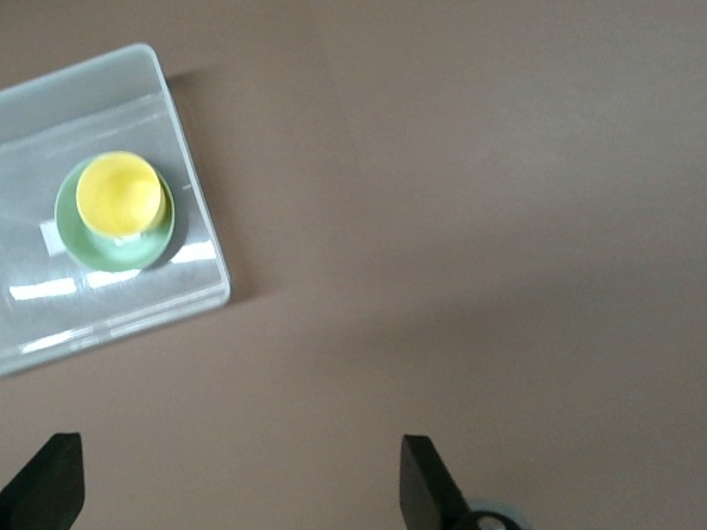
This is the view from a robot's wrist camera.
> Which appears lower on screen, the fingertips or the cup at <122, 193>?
the fingertips
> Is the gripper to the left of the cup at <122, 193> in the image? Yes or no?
no
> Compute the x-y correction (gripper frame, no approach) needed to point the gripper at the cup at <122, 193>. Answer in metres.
0.136 left, 0.098 up
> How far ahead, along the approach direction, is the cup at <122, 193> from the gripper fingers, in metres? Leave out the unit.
0.356
